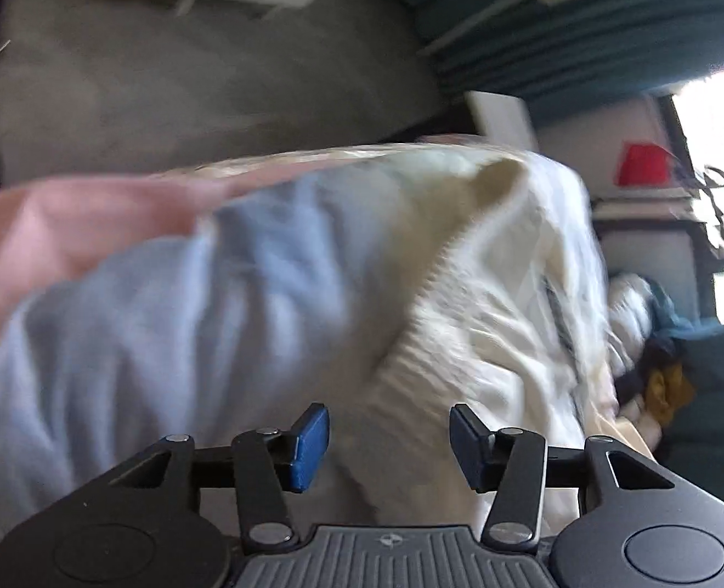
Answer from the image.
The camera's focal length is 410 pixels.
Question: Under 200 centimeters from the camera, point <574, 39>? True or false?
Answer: True.

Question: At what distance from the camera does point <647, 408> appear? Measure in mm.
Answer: 1155 millimeters.

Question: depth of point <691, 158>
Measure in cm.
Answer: 122 centimeters.

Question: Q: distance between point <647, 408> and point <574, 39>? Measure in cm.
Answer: 148 centimeters.

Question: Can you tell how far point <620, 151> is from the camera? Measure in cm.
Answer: 137 centimeters.

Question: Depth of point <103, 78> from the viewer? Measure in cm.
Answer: 69 centimeters.

